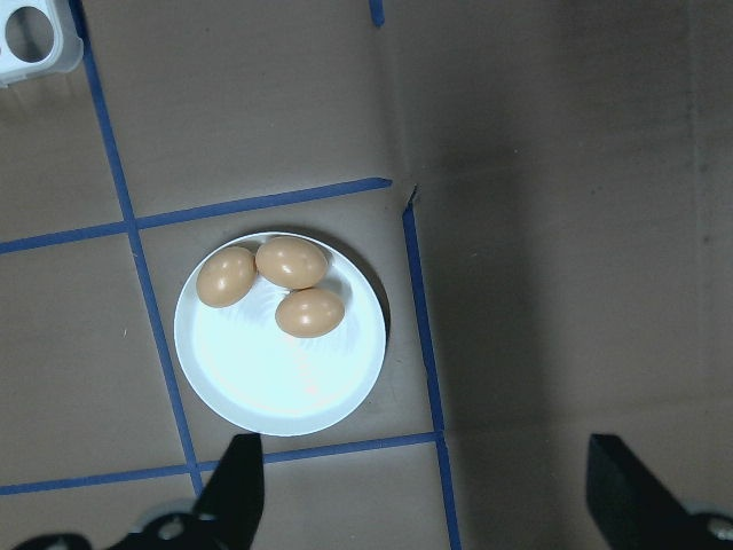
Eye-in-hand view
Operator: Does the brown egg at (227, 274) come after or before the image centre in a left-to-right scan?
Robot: Before.
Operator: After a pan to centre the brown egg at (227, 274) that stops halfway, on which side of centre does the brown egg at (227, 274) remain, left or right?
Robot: Left.
